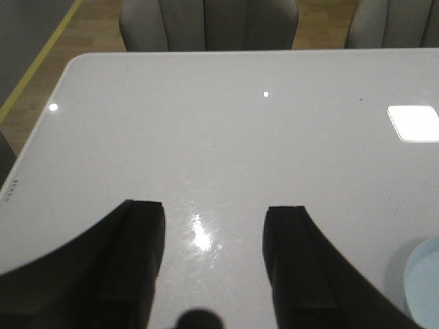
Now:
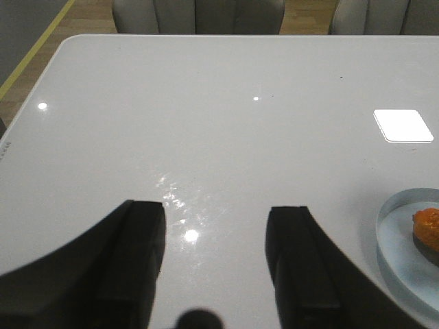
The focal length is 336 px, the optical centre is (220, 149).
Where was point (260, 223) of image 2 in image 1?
hidden
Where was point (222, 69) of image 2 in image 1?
[232, 90]
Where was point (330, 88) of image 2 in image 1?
[345, 111]
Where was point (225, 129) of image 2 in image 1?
[235, 159]
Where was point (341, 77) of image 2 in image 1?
[357, 98]
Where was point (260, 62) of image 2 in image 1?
[272, 81]
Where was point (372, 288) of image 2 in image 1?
on the gripper
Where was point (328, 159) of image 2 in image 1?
[345, 194]
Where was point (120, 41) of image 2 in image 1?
[127, 60]
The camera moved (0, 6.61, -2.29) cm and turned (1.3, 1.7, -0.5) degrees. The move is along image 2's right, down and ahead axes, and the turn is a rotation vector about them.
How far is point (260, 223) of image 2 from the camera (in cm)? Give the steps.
In image 1: hidden, so can't triangulate
Depth by eye ≈ 45.9 cm
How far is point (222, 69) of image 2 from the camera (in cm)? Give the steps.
In image 1: (232, 90)
Lens distortion: small
Without the rotation = (232, 90) rotated by (-1.3, -1.7, 0.5) degrees = (222, 98)
Parallax in y = 98 − 69 = 29 px
Pixels from centre = 98 − 149 = -51 px
Depth = (focal length × move down − pixels from centre × move ahead) ÷ parallax = (336 × 6.61 − (-51) × (-2.29)) ÷ 29 = (2220.96 − 116.79) ÷ 29 = 2104.17 ÷ 29 = 72.6 cm
